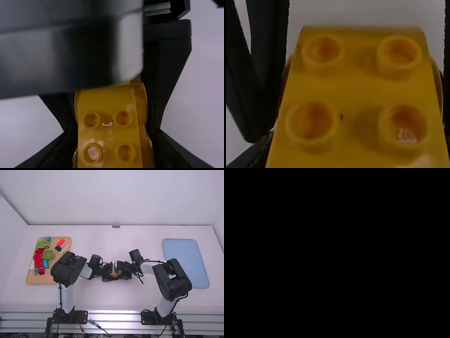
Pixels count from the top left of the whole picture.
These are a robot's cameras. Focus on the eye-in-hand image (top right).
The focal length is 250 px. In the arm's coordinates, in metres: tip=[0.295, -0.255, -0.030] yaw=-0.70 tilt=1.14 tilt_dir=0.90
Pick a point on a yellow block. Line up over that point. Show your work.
Yellow block: pixel (355, 86)
Going straight down, the gripper lands at: (352, 147)
Error right in the picture ≈ 0.003 m
Error up in the picture ≈ -0.002 m
Picture right, in the arm's axes = (cos(yaw), sin(yaw)) = (cos(-0.70), sin(-0.70)) = (0.765, -0.644)
Picture up, in the arm's axes = (-sin(yaw), cos(yaw)) = (0.644, 0.765)
Move = error right · picture right + error up · picture up = 0.003 · (0.765, -0.644) + (-0.002) · (0.644, 0.765) = (0.001, -0.003) m
Goal = tip + move = (0.295, -0.255) + (0.001, -0.003) = (0.296, -0.258) m
Distance to move = √(0.001² + (-0.003)²) = 0.003 m
Already lined up (within 0.02 m)? 0.003 < 0.02, so yes
